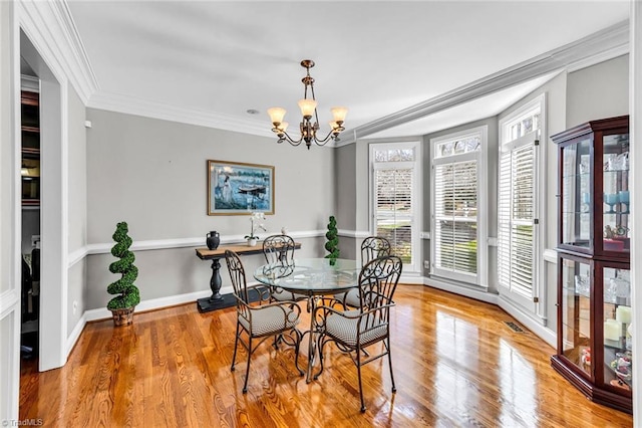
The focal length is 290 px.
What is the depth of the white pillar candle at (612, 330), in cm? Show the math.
Edge pixels: (612, 319), (613, 340)
True span ≈ 15.0 cm
Span in pixels = √((613 − 612)² + (340 − 319)²) = 21 px
Depth = focal length × true span ÷ span in pixels = 290 × 15.0 ÷ 21 = 207.1 cm
